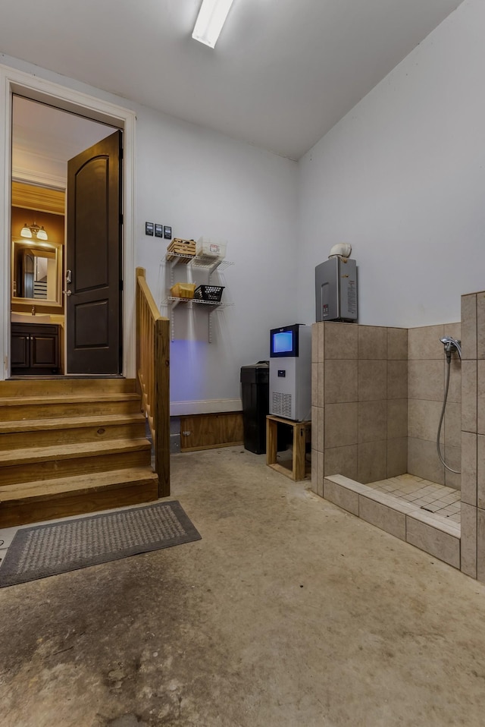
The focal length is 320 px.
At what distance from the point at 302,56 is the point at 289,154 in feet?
4.03

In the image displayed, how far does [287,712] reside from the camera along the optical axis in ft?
2.78

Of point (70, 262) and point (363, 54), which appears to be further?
point (70, 262)

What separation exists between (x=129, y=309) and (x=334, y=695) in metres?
2.88

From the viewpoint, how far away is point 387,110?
2.78 m

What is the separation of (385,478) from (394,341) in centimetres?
105

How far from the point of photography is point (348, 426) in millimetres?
2305

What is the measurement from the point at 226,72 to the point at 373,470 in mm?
3505

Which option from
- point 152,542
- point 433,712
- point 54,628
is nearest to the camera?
point 433,712

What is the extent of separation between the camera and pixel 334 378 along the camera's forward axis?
2.24 m

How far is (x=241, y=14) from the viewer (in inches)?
91.8

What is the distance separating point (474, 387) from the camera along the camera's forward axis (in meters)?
1.40

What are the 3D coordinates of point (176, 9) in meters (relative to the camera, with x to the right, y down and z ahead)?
(-0.47, -2.51, 2.30)

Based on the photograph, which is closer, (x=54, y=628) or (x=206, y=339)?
(x=54, y=628)

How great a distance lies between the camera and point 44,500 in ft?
5.96

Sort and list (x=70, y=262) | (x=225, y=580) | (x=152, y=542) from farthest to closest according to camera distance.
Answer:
(x=70, y=262)
(x=152, y=542)
(x=225, y=580)

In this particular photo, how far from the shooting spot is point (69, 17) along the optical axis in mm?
2367

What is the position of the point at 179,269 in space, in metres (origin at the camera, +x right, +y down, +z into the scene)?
(-0.63, -0.95, 3.28)

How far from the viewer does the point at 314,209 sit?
3.71 m

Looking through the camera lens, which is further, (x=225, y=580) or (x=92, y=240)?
(x=92, y=240)

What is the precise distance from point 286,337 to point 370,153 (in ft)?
6.17

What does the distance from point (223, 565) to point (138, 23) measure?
3.61m

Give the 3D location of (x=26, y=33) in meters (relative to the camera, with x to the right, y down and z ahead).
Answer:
(-1.64, -2.51, 2.48)
